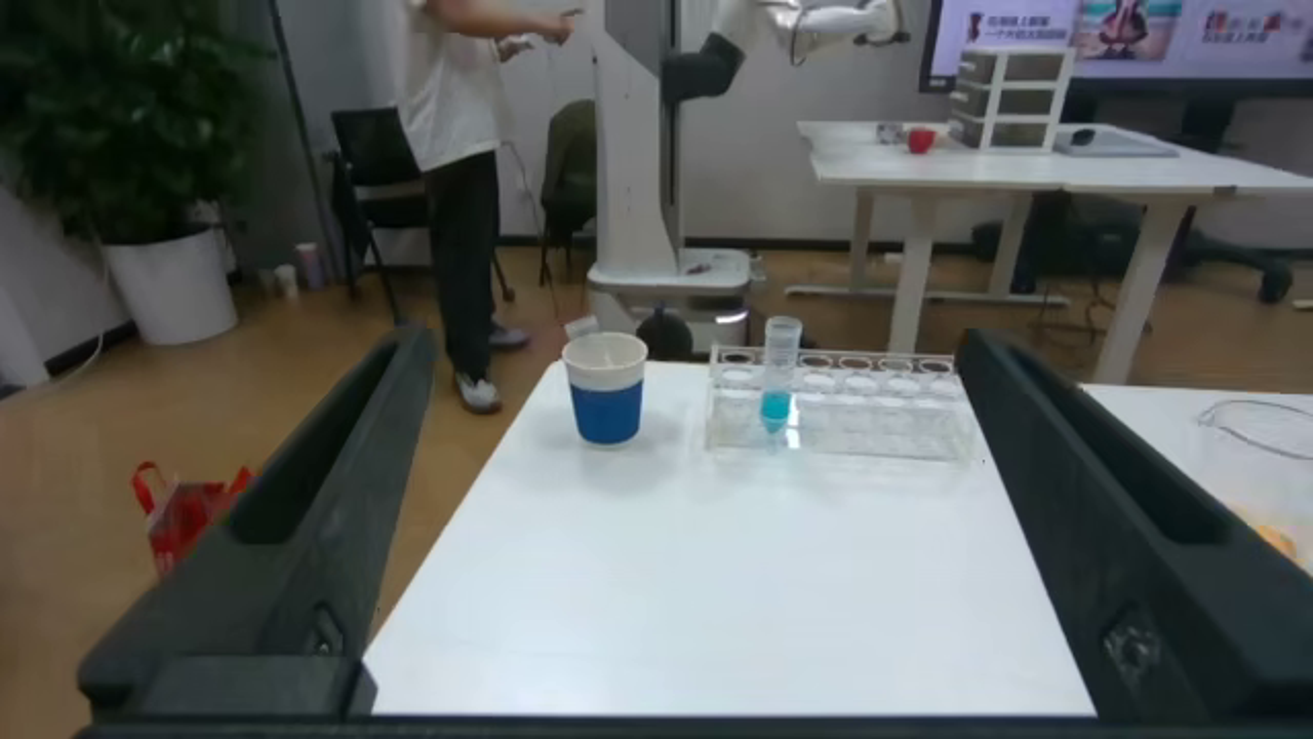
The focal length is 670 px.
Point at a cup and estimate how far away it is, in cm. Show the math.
Pixel: (604, 358)
Opposite edges: (605, 333), (605, 444)
Size in the image = 444 − 333 = 111 px
True size ≈ 10.5 cm
Depth = focal length × true size / size in the image = 670 × 10.5 / 111 = 63.4 cm
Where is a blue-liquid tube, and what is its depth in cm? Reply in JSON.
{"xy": [782, 327], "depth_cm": 57.3}
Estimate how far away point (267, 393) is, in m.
2.239
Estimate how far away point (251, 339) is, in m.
2.628
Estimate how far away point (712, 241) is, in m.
3.620
